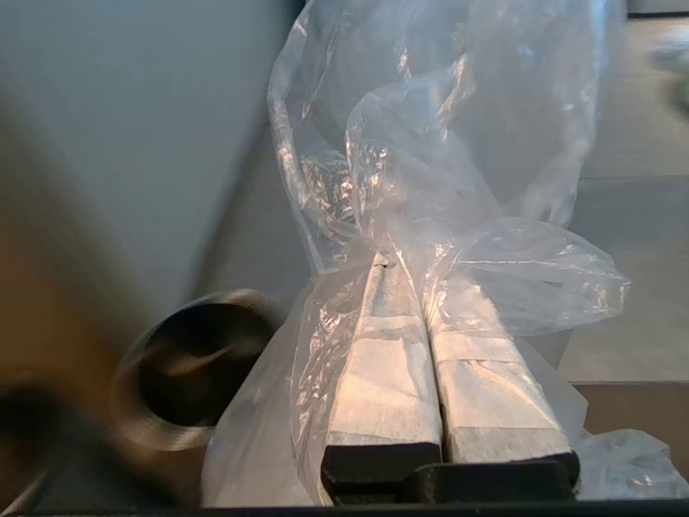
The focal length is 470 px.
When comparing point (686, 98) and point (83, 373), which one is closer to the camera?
point (83, 373)

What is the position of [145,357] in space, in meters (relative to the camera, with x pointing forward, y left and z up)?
(0.585, 0.243, -0.122)

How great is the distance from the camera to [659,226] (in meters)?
1.073

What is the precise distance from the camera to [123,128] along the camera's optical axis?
0.746 meters

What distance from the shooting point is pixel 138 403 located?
1.799 feet

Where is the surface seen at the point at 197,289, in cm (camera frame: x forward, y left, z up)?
(102.7, 31.6, -6.6)

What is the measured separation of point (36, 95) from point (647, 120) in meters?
1.586

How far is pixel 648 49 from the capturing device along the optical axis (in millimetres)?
1777

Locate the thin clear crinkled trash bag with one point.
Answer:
[437,159]

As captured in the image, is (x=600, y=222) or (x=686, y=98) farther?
(x=686, y=98)

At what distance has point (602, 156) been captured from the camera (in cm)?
129.3

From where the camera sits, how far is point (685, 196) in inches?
44.98

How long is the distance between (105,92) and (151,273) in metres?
0.302

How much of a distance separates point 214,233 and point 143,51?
441mm

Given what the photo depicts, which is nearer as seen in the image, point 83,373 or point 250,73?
point 83,373

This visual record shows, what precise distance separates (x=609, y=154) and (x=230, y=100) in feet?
3.524

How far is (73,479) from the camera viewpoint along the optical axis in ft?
1.658

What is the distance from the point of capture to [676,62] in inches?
64.82
